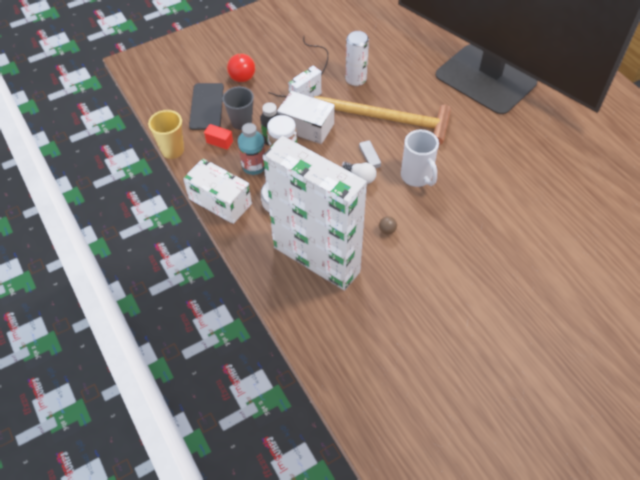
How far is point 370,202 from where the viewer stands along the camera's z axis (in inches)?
60.98

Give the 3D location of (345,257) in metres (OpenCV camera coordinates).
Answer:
(0.049, 0.033, 1.318)

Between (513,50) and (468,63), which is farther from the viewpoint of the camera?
(468,63)

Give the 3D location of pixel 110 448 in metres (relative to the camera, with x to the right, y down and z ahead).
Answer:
(-0.632, 0.629, 2.087)

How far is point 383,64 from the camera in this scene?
180.4cm

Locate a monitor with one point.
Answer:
(533,45)

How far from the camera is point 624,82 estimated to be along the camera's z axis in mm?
1757

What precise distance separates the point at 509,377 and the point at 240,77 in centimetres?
96.7

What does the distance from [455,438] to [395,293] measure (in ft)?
1.030

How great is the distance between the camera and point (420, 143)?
155.5 centimetres

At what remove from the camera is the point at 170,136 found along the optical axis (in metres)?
1.555

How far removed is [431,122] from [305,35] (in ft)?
1.521

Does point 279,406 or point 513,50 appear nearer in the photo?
point 513,50

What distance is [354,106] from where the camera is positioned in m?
1.684

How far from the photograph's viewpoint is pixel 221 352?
226.2 cm

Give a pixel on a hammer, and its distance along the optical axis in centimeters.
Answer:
[396, 115], 166.8 centimeters

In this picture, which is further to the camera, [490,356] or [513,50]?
[513,50]

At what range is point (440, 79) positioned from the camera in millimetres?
1759

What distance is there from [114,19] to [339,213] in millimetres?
2444
